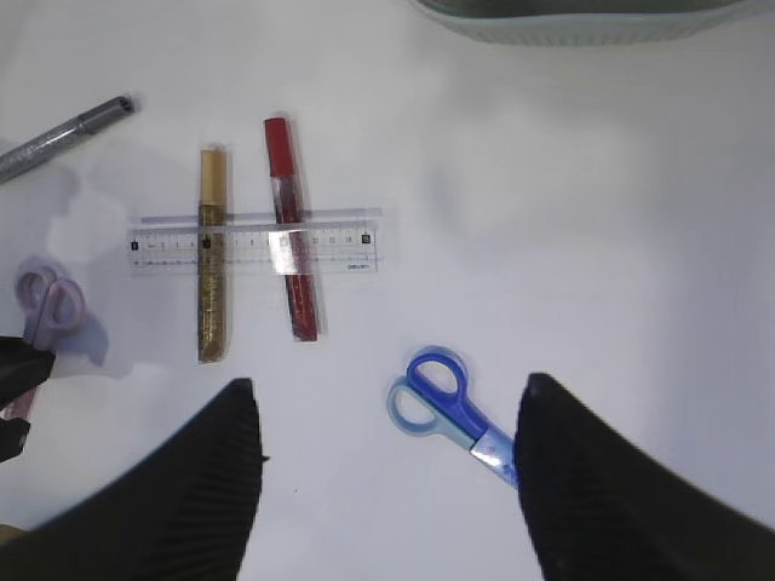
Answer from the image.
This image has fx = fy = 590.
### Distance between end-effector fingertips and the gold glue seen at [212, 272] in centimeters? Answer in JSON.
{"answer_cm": 26.5}

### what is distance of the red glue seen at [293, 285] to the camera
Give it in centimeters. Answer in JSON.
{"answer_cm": 34.8}

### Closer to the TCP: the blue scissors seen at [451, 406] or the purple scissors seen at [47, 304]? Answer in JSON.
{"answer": "blue scissors"}

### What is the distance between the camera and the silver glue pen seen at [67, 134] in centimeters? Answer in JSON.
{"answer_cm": 38.0}

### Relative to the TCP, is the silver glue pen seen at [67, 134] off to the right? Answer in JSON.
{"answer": false}

